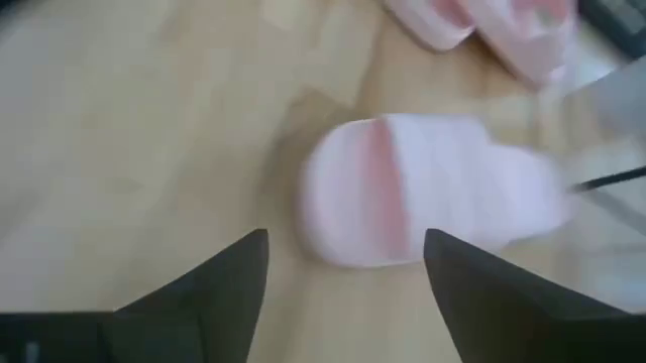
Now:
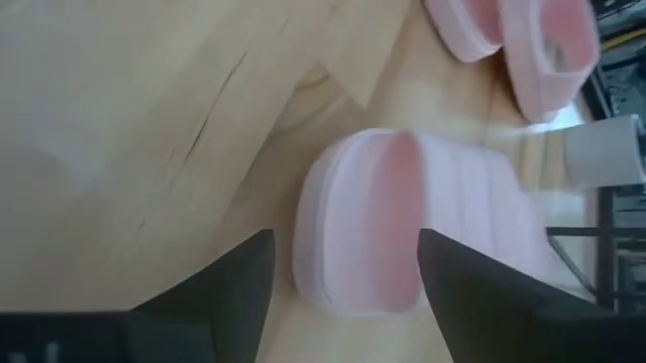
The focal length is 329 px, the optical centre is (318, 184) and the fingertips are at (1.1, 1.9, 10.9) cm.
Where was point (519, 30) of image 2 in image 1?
[482, 11]
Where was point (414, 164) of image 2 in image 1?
[386, 143]
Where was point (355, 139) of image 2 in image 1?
[336, 131]
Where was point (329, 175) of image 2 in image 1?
[316, 162]
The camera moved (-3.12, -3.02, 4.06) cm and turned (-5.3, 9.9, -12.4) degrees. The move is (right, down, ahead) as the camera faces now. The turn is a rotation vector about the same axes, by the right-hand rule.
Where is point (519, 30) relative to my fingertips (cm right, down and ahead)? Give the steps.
Same point in image 1: (482, 11)
Lens distortion: small
Corrected for the turn = (482, 11) rotated by (5.3, -9.9, 12.4) degrees = (457, 19)
Parallax in x = 457 - 519 = -62 px
Pixels from centre = 457 - 318 = 139 px
Depth = (focal length × move right - pixels from centre × move ahead) / parallax = (329 × (-3.12) - 139 × 4.06) / (-62) = (-1026.48 - 564.34) / (-62) = -1590.82 / (-62) = 25.7 cm
Right of the camera ≈ 16.0 cm
Down from the camera ≈ -12.1 cm
Offset = (right, down, depth) - fingertips = (16.0, -12.1, 25.7) - (1.1, 1.9, 10.9) = (14.9, -14.0, 14.8) cm
Between the fingers? no
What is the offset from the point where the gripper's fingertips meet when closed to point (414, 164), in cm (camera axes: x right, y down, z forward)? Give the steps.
Same point in image 1: (386, 143)
Lens distortion: small
Corrected for the turn = (386, 143) rotated by (5.3, -9.9, 12.4) degrees = (340, 123)
Parallax in x = 340 - 414 = -74 px
Pixels from centre = 340 - 318 = 22 px
Depth = (focal length × move right - pixels from centre × move ahead) / parallax = (329 × (-3.12) - 22 × 4.06) / (-74) = (-1026.48 - 89.32) / (-74) = -1115.8 / (-74) = 15.1 cm
Right of the camera = (x - centre x) × depth / focal length = (414 - 318) × 15.1 / 329 = 4.4 cm
Down from the camera = (y - centre y) × depth / focal length = (164 - 184) × 15.1 / 329 = -0.9 cm
Offset = (right, down, depth) - fingertips = (4.4, -0.9, 15.1) - (1.1, 1.9, 10.9) = (3.3, -2.8, 4.2) cm
Between the fingers? no
